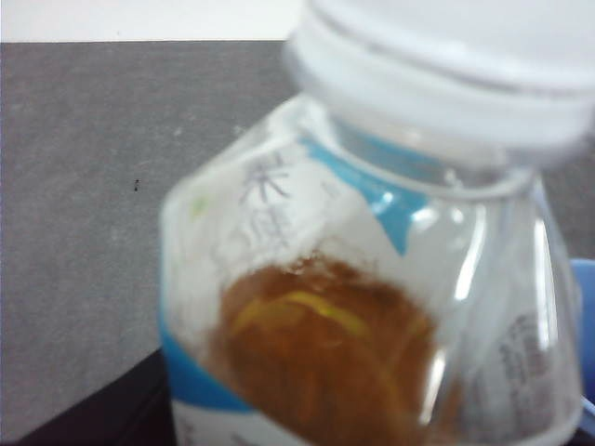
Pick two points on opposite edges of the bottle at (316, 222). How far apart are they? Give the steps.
Actual size: about 34.7 cm
Edges: (161, 222), (554, 222)
Size in the image = 554 - 161 = 393 px
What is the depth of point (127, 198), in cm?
38.7
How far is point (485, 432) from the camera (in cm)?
6.9
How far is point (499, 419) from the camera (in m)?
0.072
